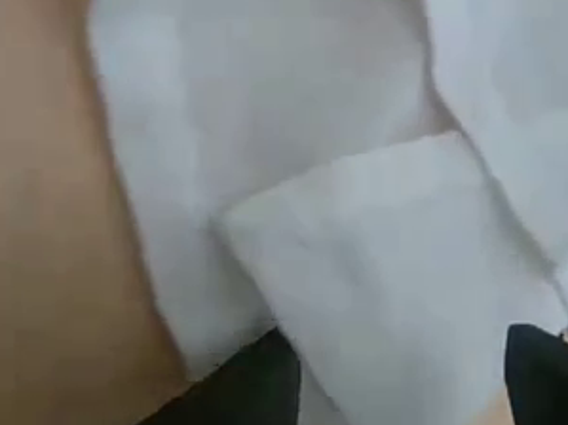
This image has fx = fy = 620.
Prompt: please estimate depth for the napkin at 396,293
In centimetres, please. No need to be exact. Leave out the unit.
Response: 13

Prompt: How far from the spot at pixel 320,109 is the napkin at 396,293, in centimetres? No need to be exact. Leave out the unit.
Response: 4

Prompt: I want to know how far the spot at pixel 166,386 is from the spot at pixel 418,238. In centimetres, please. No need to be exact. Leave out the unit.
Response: 6

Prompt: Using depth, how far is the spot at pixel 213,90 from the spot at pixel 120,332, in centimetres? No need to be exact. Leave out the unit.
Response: 4

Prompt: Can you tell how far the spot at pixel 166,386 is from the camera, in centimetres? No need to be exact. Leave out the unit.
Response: 10

